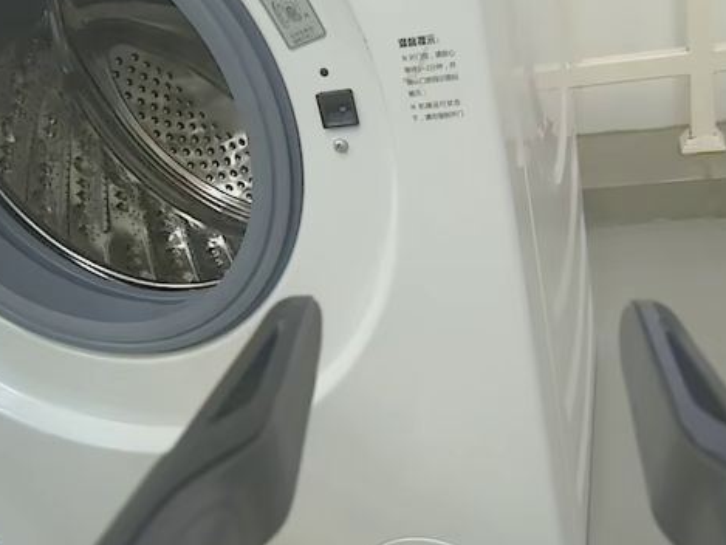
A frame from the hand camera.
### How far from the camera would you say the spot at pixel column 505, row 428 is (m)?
0.485 meters.

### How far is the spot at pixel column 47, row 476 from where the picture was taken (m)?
0.644 meters.

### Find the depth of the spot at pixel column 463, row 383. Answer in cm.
47.6 centimeters.

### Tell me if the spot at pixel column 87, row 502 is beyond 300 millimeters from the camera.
Yes.

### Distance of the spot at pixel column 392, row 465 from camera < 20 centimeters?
No.

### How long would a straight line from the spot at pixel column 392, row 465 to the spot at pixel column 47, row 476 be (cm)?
29.3 centimeters.

